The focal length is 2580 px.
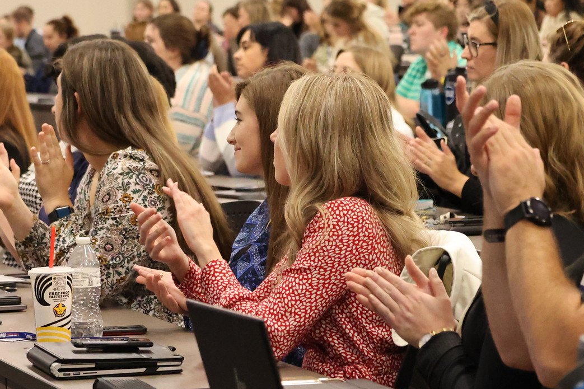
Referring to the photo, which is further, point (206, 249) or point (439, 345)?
point (206, 249)

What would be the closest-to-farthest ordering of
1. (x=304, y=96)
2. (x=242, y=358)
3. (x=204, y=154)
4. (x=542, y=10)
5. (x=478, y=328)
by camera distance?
(x=242, y=358) → (x=478, y=328) → (x=304, y=96) → (x=204, y=154) → (x=542, y=10)

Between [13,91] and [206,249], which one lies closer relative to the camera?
[206,249]

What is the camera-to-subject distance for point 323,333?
480cm

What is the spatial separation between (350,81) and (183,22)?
880 centimetres

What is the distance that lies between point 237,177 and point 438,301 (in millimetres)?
6824

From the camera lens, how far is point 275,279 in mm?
4897

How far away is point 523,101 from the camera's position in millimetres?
4342

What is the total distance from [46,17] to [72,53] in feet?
76.1

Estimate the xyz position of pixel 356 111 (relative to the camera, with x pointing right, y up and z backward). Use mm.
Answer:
(123, 157, -4871)

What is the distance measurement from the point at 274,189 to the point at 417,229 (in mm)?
613

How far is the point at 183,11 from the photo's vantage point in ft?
96.0

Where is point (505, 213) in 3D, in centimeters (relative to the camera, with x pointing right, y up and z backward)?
(29, -3, -351)

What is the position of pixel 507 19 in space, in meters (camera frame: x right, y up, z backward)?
(0.75, 0.62, -9.03)

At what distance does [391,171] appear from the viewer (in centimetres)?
490

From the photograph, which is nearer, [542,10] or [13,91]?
[13,91]

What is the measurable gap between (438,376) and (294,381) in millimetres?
233

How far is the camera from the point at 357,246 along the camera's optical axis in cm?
469

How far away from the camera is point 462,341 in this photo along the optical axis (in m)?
4.25

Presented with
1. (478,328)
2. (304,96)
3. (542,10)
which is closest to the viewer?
(478,328)

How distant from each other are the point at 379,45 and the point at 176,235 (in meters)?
9.48

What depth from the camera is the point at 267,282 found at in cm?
496

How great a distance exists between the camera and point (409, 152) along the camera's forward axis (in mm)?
8020
